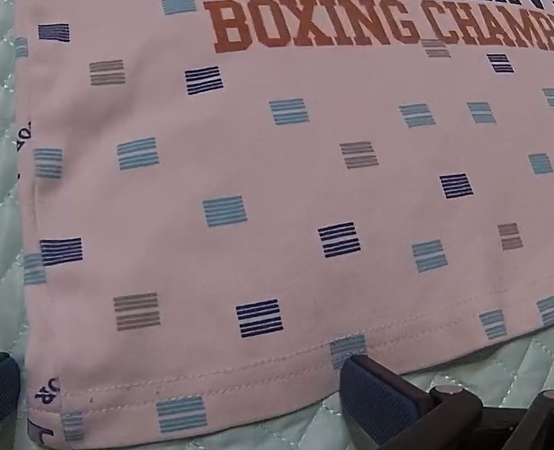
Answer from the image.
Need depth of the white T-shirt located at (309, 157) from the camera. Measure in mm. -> About 163 mm.
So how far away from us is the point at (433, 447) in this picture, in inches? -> Depth: 3.1 in.
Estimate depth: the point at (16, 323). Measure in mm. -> Looks like 126 mm.
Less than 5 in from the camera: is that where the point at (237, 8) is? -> no
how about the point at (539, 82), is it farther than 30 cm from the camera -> no
